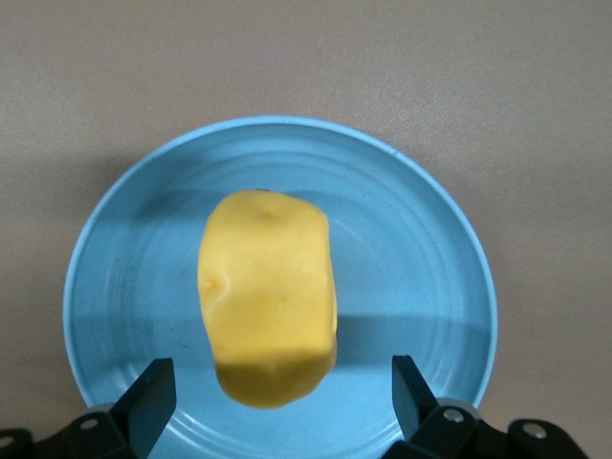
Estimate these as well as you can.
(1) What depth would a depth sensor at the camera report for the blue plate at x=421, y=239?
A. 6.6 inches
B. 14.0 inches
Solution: A
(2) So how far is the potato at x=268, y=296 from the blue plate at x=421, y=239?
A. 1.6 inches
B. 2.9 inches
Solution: B
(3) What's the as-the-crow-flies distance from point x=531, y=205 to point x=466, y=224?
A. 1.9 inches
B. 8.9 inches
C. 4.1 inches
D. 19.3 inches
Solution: A
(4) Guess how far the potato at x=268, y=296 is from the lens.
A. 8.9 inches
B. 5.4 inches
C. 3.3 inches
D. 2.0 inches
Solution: B
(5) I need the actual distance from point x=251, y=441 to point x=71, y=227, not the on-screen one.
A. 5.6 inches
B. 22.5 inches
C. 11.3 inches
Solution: A
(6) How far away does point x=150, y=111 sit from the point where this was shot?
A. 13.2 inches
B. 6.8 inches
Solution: B
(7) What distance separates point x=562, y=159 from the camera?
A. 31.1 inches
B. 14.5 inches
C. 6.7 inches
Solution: C
